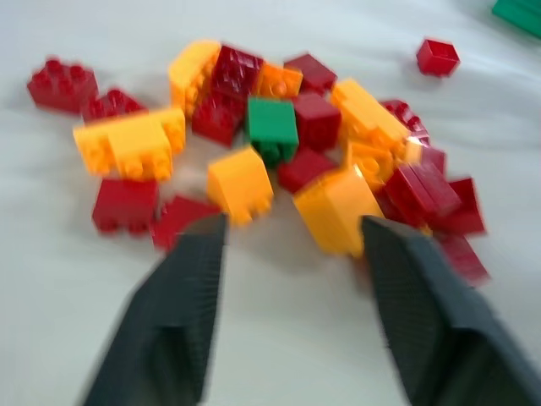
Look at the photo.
[request] How far off is the surface at (x=439, y=203) from whoever took this picture?
[reply] In this image, the depth of the surface at (x=439, y=203) is roughly 7.4 inches.
[request] How far away does the surface at (x=348, y=213) sit from the point where this was shot?
[reply] In camera coordinates, the surface at (x=348, y=213) has a depth of 7.0 inches.
[request] The surface at (x=290, y=140): less than 4.7 inches from camera?
[reply] no
[request] Which is more close to camera, the surface at (x=245, y=196) or the surface at (x=316, y=161)?
[reply] Of the surface at (x=245, y=196) and the surface at (x=316, y=161), nearest the camera position is the surface at (x=245, y=196).
